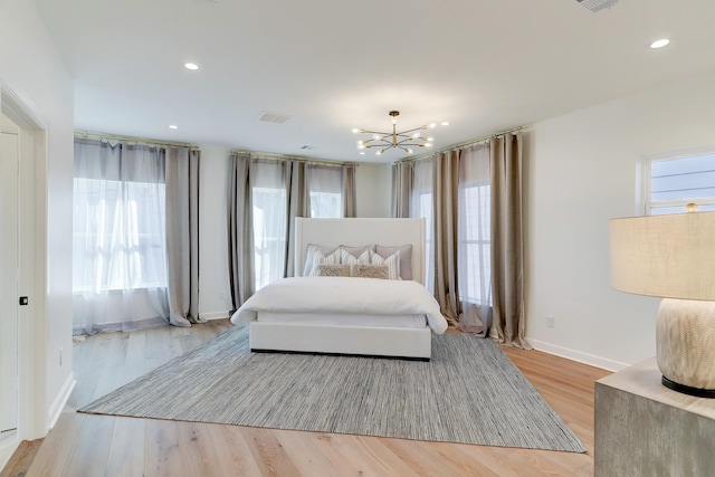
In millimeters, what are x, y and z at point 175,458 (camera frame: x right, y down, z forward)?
(-1037, 1257, 1911)

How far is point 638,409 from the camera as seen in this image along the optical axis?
1154mm

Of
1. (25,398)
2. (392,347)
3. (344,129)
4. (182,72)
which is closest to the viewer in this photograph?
(25,398)

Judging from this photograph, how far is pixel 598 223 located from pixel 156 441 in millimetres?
4073

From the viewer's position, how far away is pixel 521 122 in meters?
3.81

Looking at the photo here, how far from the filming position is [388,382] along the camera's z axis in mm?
2871

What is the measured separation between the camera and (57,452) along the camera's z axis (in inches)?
77.0

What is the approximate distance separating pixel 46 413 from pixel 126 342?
198 cm

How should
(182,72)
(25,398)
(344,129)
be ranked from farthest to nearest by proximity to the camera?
(344,129)
(182,72)
(25,398)

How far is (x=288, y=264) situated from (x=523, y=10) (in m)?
4.39

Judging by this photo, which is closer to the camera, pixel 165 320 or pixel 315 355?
pixel 315 355

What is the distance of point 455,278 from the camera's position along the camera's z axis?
15.5 ft

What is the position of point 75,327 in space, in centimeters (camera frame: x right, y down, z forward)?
(-352, 112, 418)

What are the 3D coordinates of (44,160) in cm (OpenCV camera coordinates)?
(-192, -48, 205)

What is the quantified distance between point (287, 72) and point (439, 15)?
125cm

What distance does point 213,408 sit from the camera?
245 centimetres

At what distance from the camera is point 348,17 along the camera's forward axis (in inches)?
77.4

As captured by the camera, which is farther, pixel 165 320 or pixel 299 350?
pixel 165 320

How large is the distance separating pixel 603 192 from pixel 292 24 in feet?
10.4

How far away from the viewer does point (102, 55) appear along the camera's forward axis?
240 cm

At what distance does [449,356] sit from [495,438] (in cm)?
141

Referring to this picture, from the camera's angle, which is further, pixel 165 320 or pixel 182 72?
pixel 165 320

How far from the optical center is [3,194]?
206 cm
